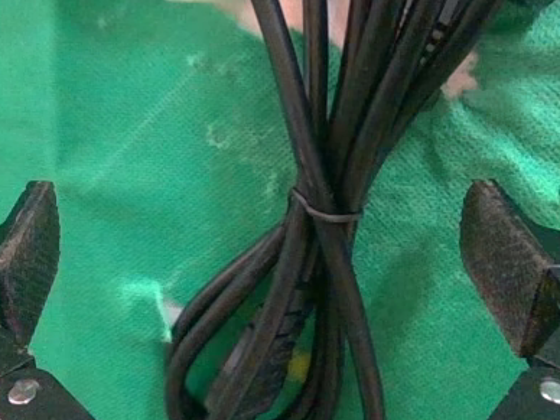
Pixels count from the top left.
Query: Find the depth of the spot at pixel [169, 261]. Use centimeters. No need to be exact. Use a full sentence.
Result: The spot at pixel [169, 261] sits 21 cm from the camera.
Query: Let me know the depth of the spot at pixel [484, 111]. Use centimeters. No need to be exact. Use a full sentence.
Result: The image puts the spot at pixel [484, 111] at a depth of 18 cm.
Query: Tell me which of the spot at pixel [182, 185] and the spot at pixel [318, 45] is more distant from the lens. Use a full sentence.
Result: Seen from the camera, of the spot at pixel [182, 185] and the spot at pixel [318, 45] the further one is the spot at pixel [182, 185].
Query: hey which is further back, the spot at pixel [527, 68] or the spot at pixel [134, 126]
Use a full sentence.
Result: For the spot at pixel [527, 68] versus the spot at pixel [134, 126], the deeper object is the spot at pixel [134, 126].
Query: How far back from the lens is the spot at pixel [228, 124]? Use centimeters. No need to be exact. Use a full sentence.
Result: Looking through the camera, the spot at pixel [228, 124] is about 20 cm away.
